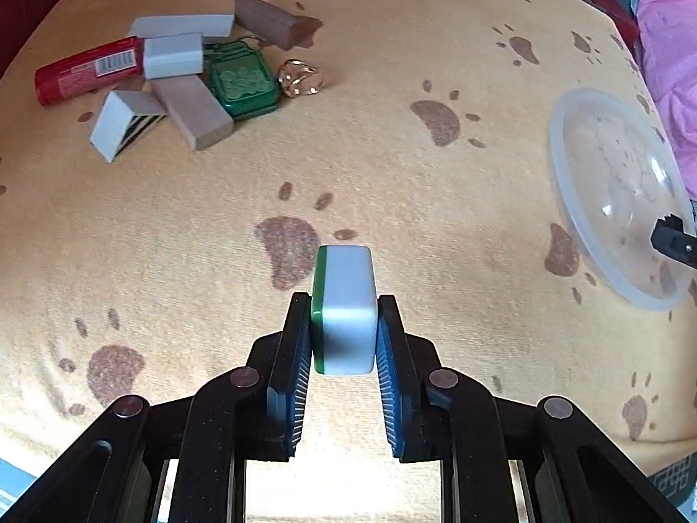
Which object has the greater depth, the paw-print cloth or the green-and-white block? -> the paw-print cloth
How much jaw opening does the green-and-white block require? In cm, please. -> 1.9 cm
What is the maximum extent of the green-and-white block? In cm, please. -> 4.3 cm
